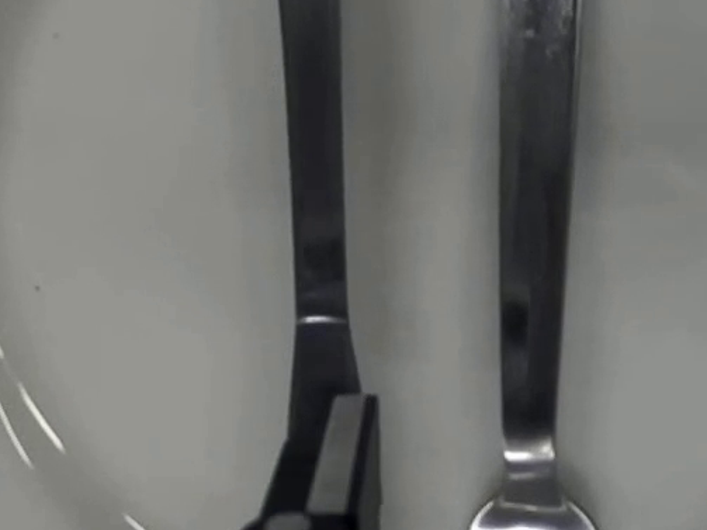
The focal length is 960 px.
Input: the depth at the fork at [540, 117]? Answer in a sentence.
Output: It's roughly 0.169 meters from the lens.
Input: Distance of the knife at [312, 89] from the lens? Answer in a sentence.
Output: Its depth is about 0.175 meters.
Input: What depth would a depth sensor at the camera report for the spot at [0, 201]? Tell me briefly.
Output: Roughly 0.195 meters from the viewpoint.
